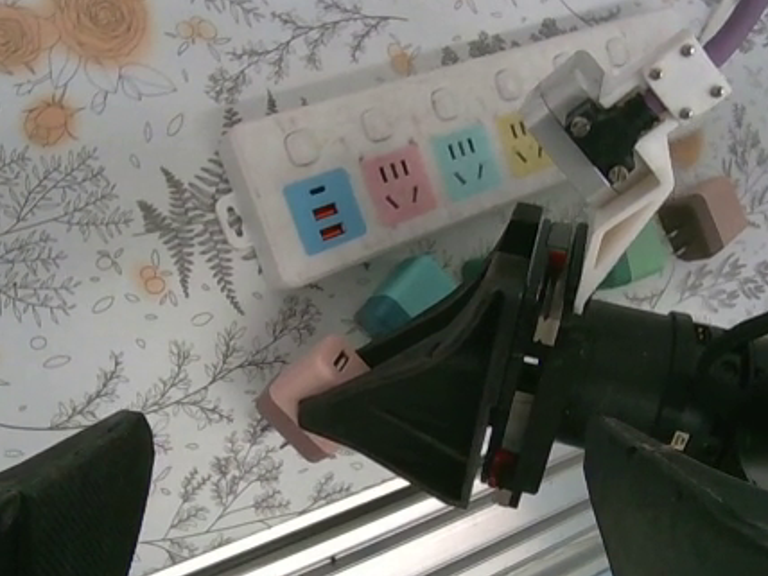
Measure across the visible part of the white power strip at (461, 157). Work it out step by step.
True span ≈ 7.5 cm
Edges: (437, 70), (477, 214)
Apparent span = √((477 − 437)² + (214 − 70)²) = 149 px
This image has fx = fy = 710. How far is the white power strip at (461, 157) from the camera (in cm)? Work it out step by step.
Depth = focal length × true span / apparent span = 710 × 7.5 / 149 = 35.7 cm
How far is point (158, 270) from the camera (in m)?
0.329
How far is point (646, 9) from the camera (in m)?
0.457
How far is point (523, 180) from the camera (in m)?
0.378
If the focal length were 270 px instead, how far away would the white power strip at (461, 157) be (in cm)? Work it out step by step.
Depth = focal length × true span / apparent span = 270 × 7.5 / 149 = 13.6 cm
